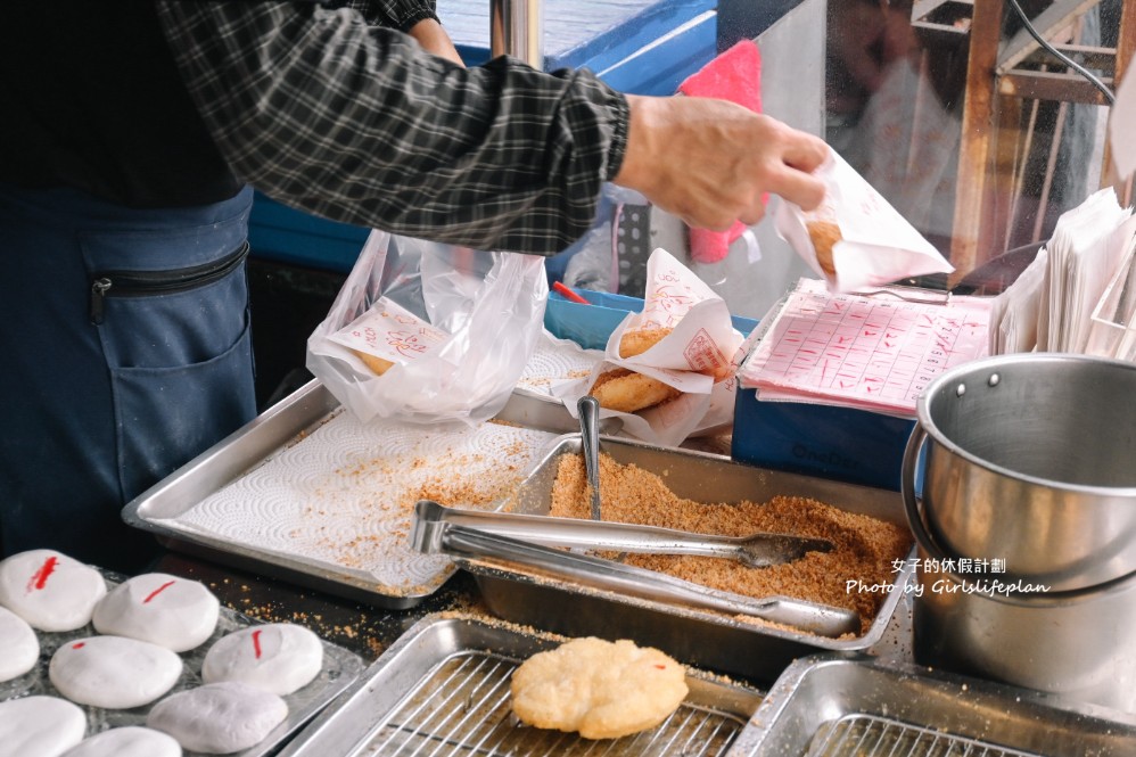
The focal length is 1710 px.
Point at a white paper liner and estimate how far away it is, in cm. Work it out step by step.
Pixel: (365, 495)
Edges: (157, 523), (550, 441)
Apparent span = √((550 − 157)² + (523 − 441)²) = 401 px
True span ≈ 28.9 cm
Depth = focal length × true span ÷ apparent span = 1710 × 28.9 ÷ 401 = 123.2 cm
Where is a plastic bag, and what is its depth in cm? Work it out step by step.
Pixel: (446, 304)
Edges: (307, 368), (546, 295)
Apparent span = √((546 − 307)² + (368 − 295)²) = 250 px
True span ≈ 19.4 cm
Depth = focal length × true span ÷ apparent span = 1710 × 19.4 ÷ 250 = 132.7 cm
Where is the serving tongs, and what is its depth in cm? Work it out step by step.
Pixel: (602, 572)
Edges: (414, 520), (858, 630)
Apparent span = √((858 − 414)² + (630 − 520)²) = 457 px
True span ≈ 28.1 cm
Depth = focal length × true span ÷ apparent span = 1710 × 28.1 ÷ 457 = 105.1 cm
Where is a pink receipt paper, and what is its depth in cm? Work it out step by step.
Pixel: (865, 347)
Edges: (742, 365), (988, 329)
Apparent span = √((988 − 742)² + (365 − 329)²) = 249 px
True span ≈ 17.4 cm
Depth = focal length × true span ÷ apparent span = 1710 × 17.4 ÷ 249 = 119.5 cm
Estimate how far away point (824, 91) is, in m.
1.639
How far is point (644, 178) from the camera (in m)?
1.045
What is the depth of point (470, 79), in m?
1.013
